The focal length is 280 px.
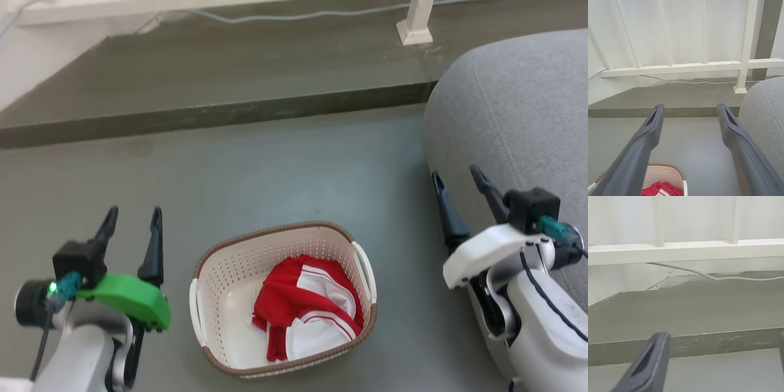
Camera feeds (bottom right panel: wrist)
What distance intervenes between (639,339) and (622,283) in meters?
0.27

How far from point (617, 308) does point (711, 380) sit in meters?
0.36

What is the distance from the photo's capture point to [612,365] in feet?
2.41

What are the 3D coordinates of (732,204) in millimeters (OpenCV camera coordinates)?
(116, -219, 691)

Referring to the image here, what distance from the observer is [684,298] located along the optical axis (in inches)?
34.03

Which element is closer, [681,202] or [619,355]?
[619,355]

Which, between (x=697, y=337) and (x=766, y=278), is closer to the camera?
(x=697, y=337)

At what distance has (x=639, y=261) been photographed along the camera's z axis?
2.428 feet

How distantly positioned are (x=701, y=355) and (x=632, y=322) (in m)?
0.21

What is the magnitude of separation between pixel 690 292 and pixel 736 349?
0.837 ft

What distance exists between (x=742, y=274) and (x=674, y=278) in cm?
24.5

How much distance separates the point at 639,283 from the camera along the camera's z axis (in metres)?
0.95

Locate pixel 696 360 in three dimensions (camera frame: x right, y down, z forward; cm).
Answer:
(2.9, 17.9, 73.0)

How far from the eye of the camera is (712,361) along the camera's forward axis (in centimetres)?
72.6

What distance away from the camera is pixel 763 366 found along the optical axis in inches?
27.39

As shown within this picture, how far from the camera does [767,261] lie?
3.271ft

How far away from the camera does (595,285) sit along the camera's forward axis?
33.50 inches

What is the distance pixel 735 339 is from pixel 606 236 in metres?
0.46

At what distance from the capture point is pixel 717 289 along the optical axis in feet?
2.99

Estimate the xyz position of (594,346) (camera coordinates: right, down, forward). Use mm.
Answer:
(-227, 132, 707)

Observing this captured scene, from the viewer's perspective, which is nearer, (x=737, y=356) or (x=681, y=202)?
(x=737, y=356)
